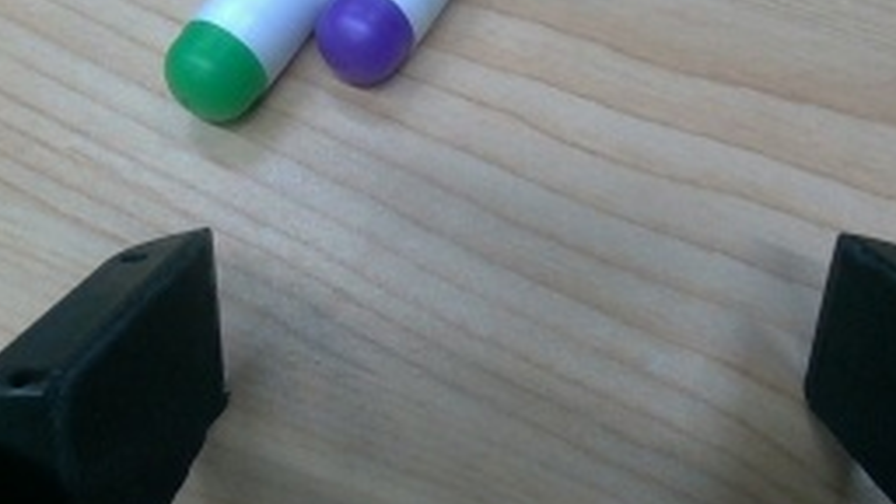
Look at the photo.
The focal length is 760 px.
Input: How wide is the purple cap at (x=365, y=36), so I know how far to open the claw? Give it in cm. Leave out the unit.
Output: 1.4
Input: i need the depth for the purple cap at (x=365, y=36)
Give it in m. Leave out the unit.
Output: 0.117
